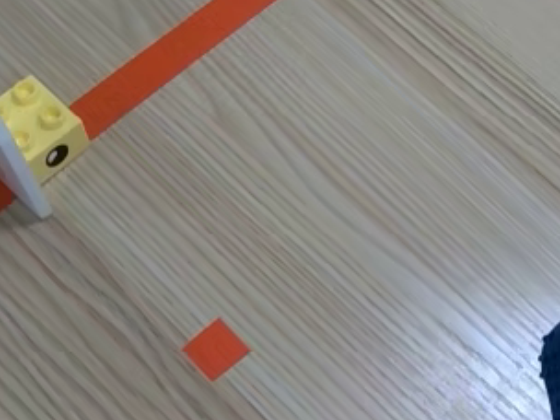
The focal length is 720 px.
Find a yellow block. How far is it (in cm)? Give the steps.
Location: (50, 137)
Edge pixels: (11, 87), (67, 162)
Size in pixels = √((67 − 11)² + (162 − 87)²) = 94 px
True size ≈ 3.6 cm
Distance = focal length × true size ÷ size in pixels = 720 × 3.6 ÷ 94 = 27.6 cm
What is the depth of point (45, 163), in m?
0.294
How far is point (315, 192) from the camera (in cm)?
31.2
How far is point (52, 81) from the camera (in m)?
0.318
